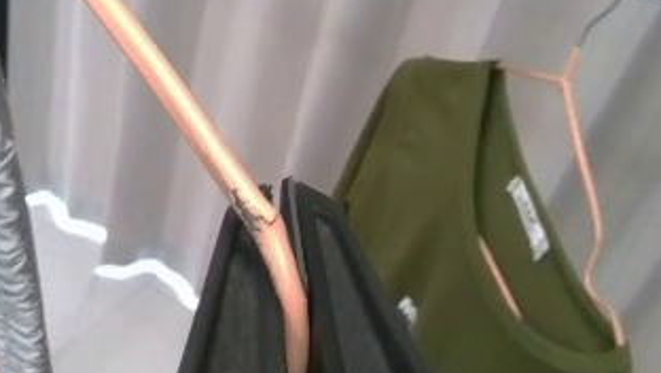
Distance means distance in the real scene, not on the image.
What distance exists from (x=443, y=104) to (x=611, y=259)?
75.4 centimetres

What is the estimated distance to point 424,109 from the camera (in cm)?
61.9

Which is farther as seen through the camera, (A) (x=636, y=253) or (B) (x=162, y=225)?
(B) (x=162, y=225)

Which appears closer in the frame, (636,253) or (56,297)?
(636,253)

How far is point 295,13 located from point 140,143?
50.1 centimetres

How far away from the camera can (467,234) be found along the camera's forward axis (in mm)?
532

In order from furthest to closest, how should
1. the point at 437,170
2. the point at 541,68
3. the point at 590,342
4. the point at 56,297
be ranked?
the point at 56,297 → the point at 541,68 → the point at 437,170 → the point at 590,342

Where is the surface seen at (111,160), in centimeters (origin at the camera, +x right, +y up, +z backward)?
(-53.3, 6.6, -161.5)

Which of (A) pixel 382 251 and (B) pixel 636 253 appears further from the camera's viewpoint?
(B) pixel 636 253

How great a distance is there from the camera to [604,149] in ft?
3.80

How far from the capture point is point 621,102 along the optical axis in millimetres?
1121

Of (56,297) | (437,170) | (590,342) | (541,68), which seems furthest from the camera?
(56,297)

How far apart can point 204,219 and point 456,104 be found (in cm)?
108.2

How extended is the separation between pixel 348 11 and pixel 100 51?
1.947ft

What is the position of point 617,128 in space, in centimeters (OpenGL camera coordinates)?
(43.3, 8.8, -113.9)

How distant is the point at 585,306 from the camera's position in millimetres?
432

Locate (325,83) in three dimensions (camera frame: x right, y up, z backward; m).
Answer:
(-0.015, 0.193, -1.320)

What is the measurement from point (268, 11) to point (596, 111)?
0.59 m

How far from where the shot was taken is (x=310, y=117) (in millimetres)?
1359

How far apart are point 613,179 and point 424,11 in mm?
404

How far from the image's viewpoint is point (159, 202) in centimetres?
163.5

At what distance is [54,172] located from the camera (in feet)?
5.77

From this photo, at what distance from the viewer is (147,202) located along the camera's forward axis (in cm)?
163.0
